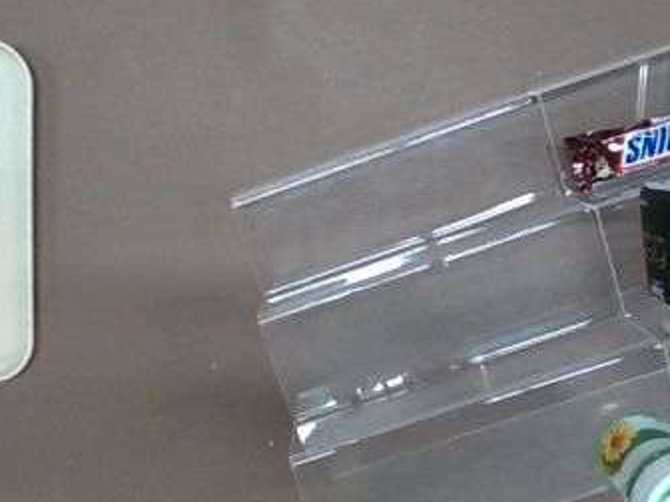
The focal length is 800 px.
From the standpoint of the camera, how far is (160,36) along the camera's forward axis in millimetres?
578

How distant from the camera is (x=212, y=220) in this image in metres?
0.594

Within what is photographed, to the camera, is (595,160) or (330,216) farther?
(330,216)

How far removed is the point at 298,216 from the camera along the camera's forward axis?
0.588 m

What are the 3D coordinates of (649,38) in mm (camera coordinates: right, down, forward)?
(223, -151, 571)

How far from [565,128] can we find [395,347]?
0.666 ft

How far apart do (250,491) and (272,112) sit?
0.295 meters

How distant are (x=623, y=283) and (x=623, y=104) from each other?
0.131 meters

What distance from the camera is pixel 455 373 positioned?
1.962 ft

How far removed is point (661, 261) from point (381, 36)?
247mm

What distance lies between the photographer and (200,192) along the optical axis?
0.591m

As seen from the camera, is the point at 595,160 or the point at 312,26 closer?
the point at 595,160

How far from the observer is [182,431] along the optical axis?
61.7 centimetres

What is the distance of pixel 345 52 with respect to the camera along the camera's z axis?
0.577 m

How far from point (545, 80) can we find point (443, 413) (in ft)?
0.824

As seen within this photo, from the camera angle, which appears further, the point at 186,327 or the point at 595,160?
the point at 186,327

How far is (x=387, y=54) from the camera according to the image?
57.6 cm

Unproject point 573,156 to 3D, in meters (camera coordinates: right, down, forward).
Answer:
(0.159, -0.063, 0.534)

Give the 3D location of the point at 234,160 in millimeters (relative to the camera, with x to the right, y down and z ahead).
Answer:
(-75, -67, 588)

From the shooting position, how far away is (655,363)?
0.481m

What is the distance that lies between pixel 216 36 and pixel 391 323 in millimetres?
249
